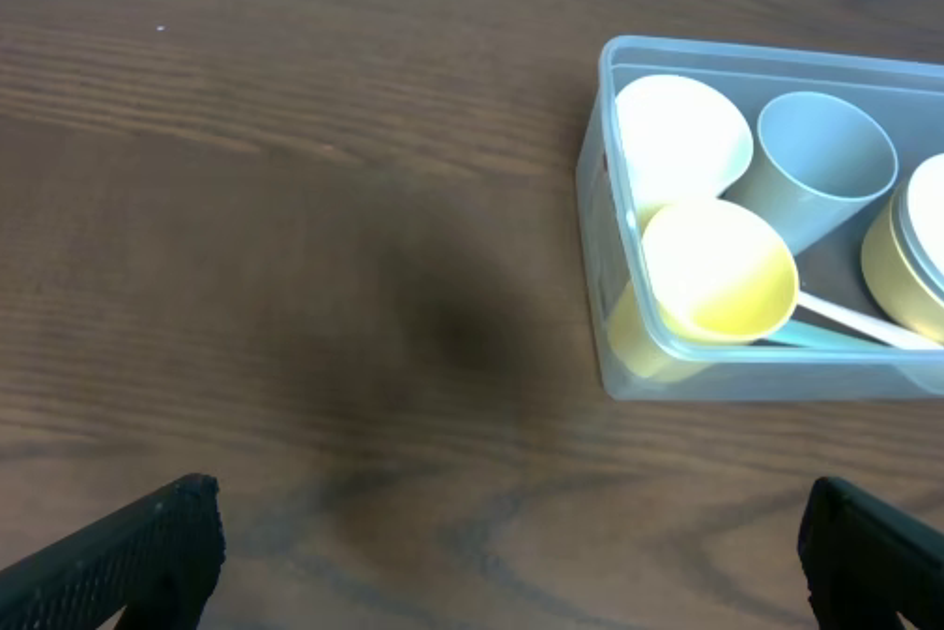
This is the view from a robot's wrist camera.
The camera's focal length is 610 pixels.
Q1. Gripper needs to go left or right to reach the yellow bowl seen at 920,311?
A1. right

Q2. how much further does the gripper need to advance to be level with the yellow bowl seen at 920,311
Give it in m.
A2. about 0.248 meters

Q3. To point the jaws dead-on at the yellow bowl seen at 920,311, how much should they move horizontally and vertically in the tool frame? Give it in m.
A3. right: 0.239 meters; down: 0.091 meters

